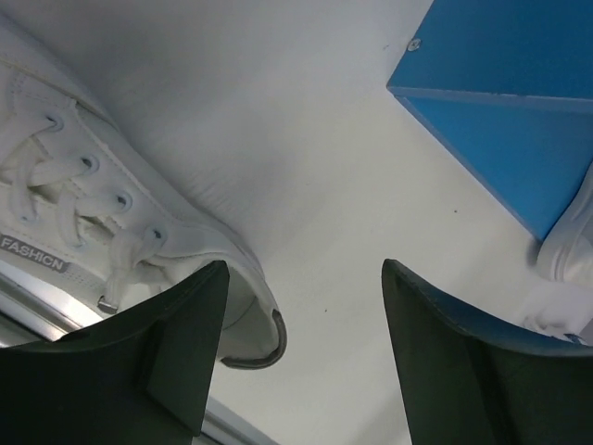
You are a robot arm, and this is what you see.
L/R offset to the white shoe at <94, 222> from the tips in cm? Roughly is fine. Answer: left by 9
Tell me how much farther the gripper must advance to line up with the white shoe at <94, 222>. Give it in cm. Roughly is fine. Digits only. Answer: 2
